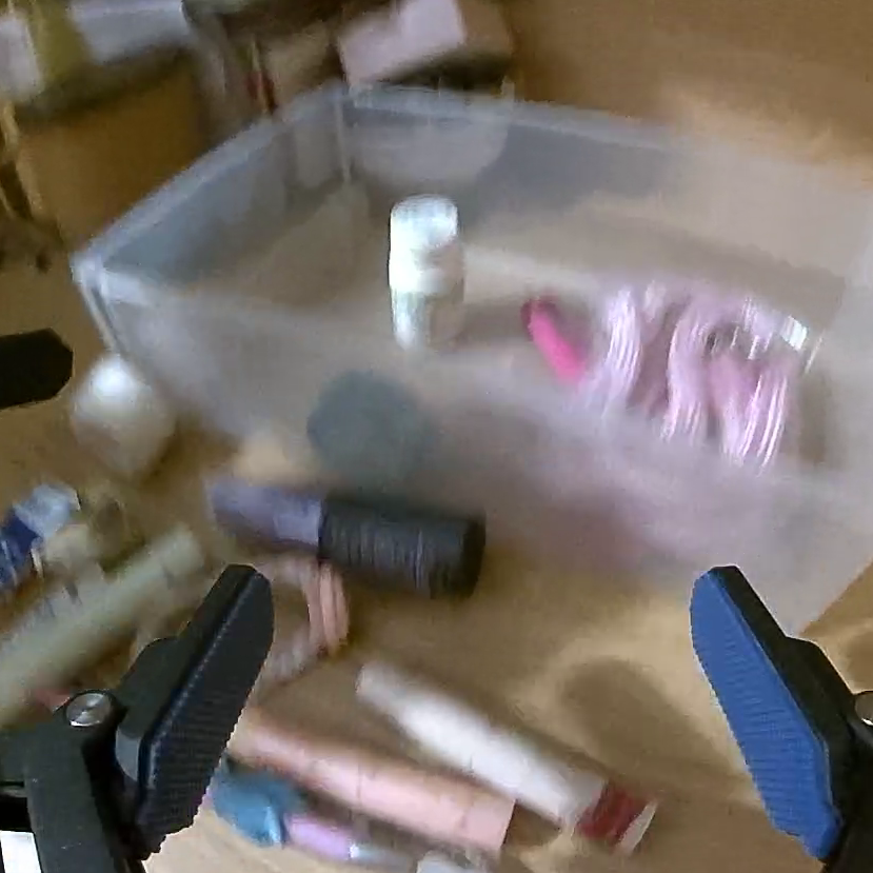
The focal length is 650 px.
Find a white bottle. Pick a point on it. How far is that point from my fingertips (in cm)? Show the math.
Where the fingertips would meet: pixel (484, 589), depth ≈ 12.9 cm
White bottle: pixel (429, 289), depth ≈ 24.3 cm
Ahead = object depth - fingertip depth = 24.3 - 12.9 = 11.4 cm
Right of the fingertips ≈ -2.0 cm
Down from the fingertips ≈ -8.3 cm
Distance = √(ahead² + right² + down²) = √(11.4² + (-2.0)² + (-8.3)²) = 14.2 cm
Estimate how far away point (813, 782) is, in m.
0.061
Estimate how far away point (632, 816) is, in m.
0.132
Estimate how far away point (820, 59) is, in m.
0.269
